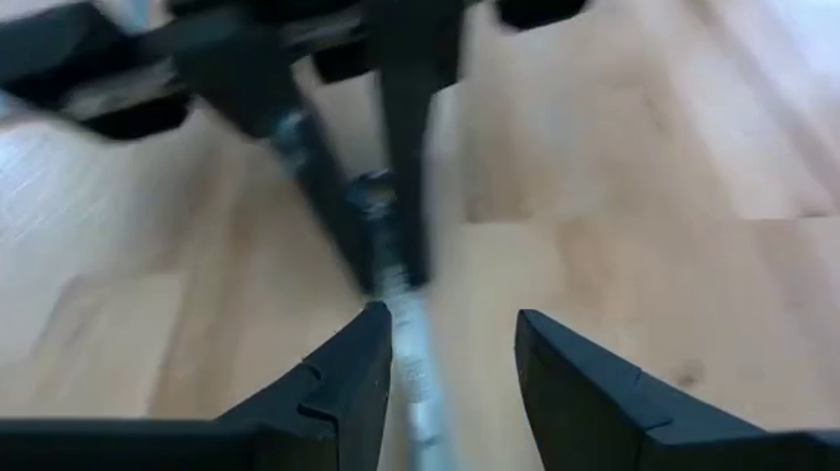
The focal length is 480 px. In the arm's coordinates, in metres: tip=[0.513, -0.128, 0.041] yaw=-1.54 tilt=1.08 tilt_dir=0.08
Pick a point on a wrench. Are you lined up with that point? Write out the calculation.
Wrench: at (410, 333)
Where the gripper would land if it went straight down: (458, 387)
Offset right in the image ≈ -0.013 m
Offset up in the image ≈ 0.015 m
Image right, in the arm's axes = (cos(yaw), sin(yaw)) = (cos(-1.54), sin(-1.54)) = (0.031, -1.000)
Image up, in the arm's axes = (-sin(yaw), cos(yaw)) = (1.000, 0.031)
Move = offset right × image right + offset up × image up = -0.013 × (0.031, -1.000) + 0.015 × (1.000, 0.031) = (0.015, 0.013) m
Target = tip + move = (0.513, -0.128) + (0.015, 0.013) = (0.528, -0.115) m
Length of the move = √(0.015² + 0.013²) = 0.01985 m
Lined up (within 0.02 m)? 0.01985 < 0.02, so yes
